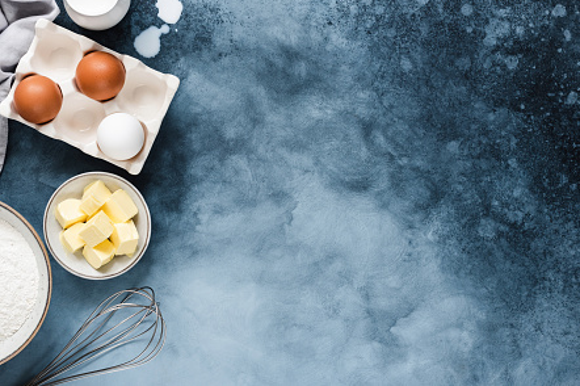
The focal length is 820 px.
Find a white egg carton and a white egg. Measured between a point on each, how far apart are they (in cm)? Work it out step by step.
White egg carton: at (84, 109), depth ≈ 76.9 cm
White egg: at (120, 137), depth ≈ 73.1 cm
Difference in the image plane ≈ 4.8 cm
Depth difference = 76.9 − 73.1 = 3.8 cm
Distance = √(difference in the image plane² + depth difference²) = √(4.8² + 3.8²) = 6.1 cm
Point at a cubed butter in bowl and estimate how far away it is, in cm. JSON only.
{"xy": [97, 225], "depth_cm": 74.8}
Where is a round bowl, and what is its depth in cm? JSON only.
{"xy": [78, 257], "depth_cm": 77.3}
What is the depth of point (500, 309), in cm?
83.0
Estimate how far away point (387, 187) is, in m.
0.824
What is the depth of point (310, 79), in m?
0.820
